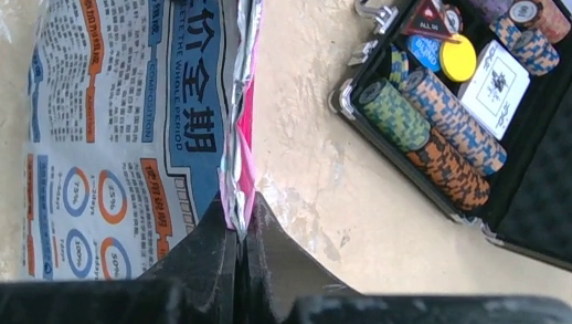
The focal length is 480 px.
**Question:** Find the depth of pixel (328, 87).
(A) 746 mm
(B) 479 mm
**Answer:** B

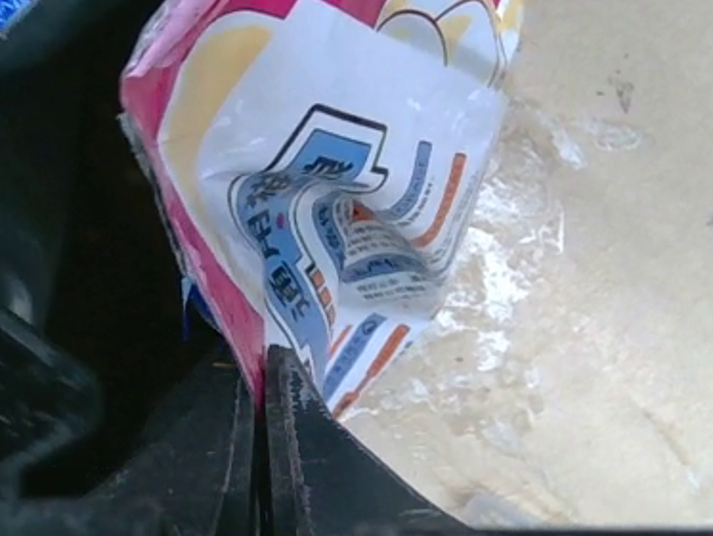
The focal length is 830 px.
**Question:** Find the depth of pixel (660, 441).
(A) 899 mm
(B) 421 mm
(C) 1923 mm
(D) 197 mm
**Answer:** B

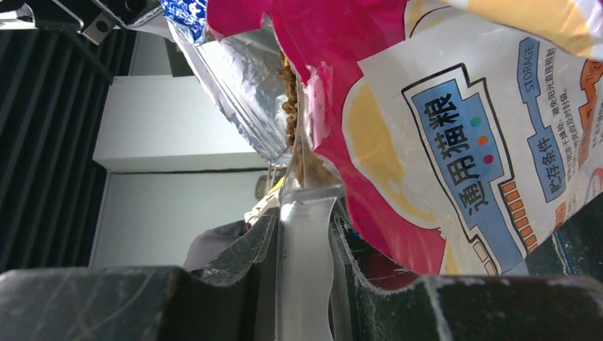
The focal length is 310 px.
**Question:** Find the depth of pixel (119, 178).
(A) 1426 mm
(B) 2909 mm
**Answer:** B

